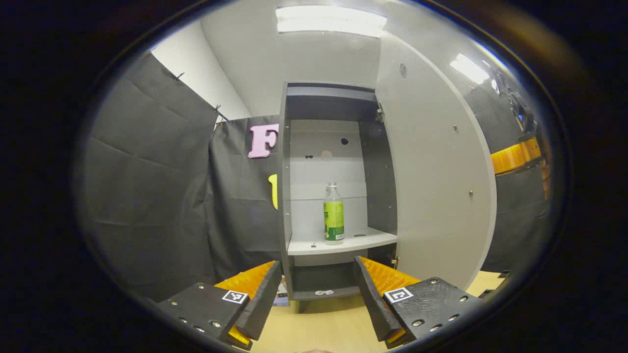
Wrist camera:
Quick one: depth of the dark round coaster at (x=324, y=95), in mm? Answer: No dark round coaster in this image
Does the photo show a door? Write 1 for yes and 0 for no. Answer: 1
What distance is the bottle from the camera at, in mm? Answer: 476
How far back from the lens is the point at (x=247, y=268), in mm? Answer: 900
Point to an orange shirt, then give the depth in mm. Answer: Not visible
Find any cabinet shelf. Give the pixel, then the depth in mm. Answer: (x=346, y=244), 459 millimetres
